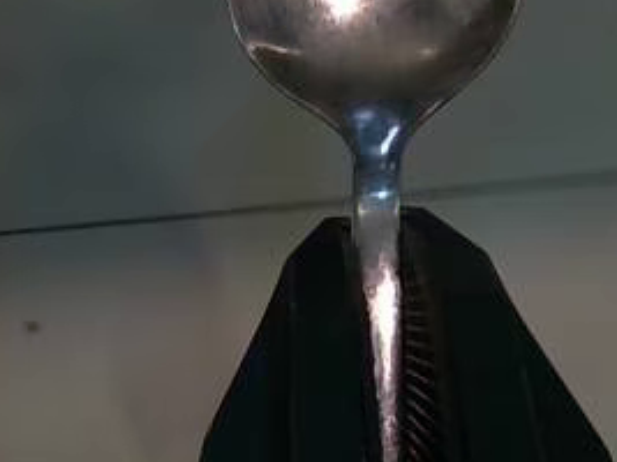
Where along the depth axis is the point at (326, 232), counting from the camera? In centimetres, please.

approximately 10.1 centimetres

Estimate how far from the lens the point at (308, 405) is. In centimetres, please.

approximately 7.2 centimetres

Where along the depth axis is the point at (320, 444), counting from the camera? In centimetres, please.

approximately 7.0 centimetres

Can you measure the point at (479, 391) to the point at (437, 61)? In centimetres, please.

approximately 5.3 centimetres

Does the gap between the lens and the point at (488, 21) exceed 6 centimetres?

yes

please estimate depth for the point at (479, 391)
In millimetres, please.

approximately 79 millimetres

